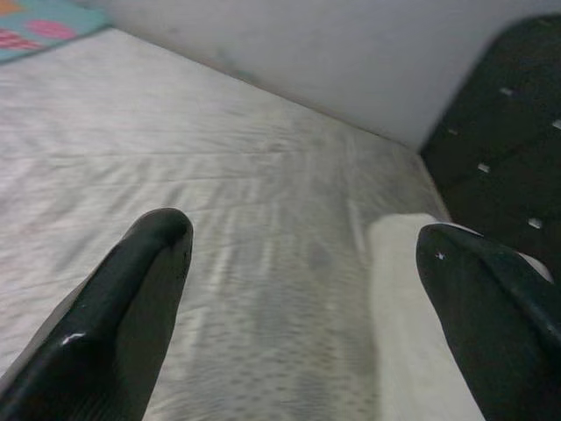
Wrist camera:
**The spot at (x=301, y=326) vs the spot at (x=265, y=198): is the first one farther from the camera?**
No

**Which is more close to camera, the spot at (x=397, y=320) or the spot at (x=197, y=219)?**
The spot at (x=397, y=320)

**distance camera the spot at (x=316, y=350)
Give it in cm.**
About 54.0 cm

**Would the spot at (x=291, y=393) be more than 20 cm from the camera in this shot?**
Yes

**Checking: how far is the spot at (x=319, y=221) from my camera right now (cm)?**
About 79.8 cm

**How far is the spot at (x=319, y=221) from the spot at (x=265, y=198) (cm)?**
About 13.1 cm

**Please determine how far apart the spot at (x=397, y=320) and the spot at (x=316, y=350) are. Give it in cm.**
About 12.9 cm

